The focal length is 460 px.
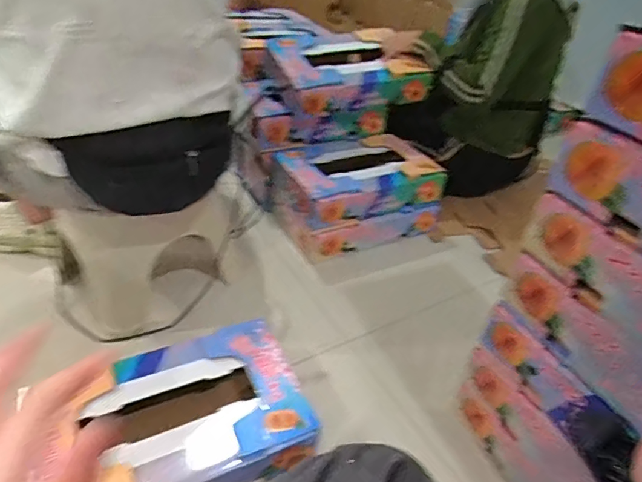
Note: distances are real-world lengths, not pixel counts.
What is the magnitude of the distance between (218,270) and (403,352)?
44.9cm

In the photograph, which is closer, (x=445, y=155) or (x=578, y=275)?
(x=578, y=275)

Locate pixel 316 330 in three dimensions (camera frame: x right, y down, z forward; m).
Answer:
(-0.009, 0.197, 1.011)

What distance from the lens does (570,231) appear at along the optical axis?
558 millimetres

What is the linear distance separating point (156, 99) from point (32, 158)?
0.210 m

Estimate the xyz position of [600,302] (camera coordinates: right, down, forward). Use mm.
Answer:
(330, 73, 542)

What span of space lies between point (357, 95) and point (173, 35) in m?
0.637

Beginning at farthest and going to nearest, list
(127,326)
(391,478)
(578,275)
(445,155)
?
(445,155)
(127,326)
(578,275)
(391,478)

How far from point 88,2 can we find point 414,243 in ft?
3.078

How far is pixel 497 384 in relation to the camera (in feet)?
2.366

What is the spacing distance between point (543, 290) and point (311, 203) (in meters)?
0.572

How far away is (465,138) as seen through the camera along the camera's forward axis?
1.400 metres

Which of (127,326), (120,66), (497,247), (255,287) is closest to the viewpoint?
(120,66)

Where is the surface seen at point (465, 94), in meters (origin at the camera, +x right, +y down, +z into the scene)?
(0.361, -0.365, 1.144)

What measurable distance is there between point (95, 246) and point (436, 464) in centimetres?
71.6

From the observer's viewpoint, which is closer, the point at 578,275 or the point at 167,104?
the point at 578,275

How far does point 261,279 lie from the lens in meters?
1.107

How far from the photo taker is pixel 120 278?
2.878 feet

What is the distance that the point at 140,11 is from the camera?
2.052 ft

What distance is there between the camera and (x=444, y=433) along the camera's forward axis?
81.3cm

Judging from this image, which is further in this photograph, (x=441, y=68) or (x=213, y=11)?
(x=441, y=68)

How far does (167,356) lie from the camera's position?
777mm

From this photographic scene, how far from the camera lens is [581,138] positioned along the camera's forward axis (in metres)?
0.553
